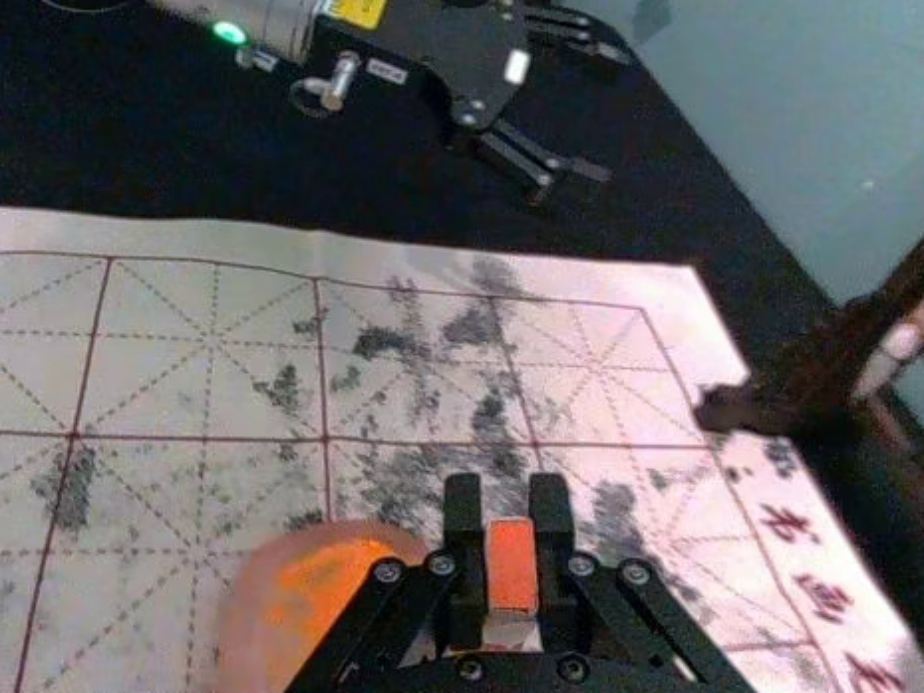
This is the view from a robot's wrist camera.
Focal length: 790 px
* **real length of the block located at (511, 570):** 16 mm
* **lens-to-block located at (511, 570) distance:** 140 mm
